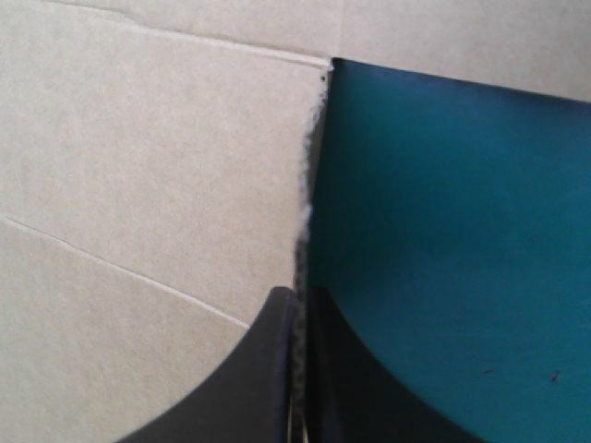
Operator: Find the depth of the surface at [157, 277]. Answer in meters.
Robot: About 0.191 m.
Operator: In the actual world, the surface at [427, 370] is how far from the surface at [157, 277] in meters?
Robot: About 0.111 m apart.
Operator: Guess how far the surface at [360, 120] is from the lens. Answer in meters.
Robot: The surface at [360, 120] sits about 0.136 m away.
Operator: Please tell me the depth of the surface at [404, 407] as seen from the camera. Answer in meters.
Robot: The camera is 0.069 m from the surface at [404, 407].
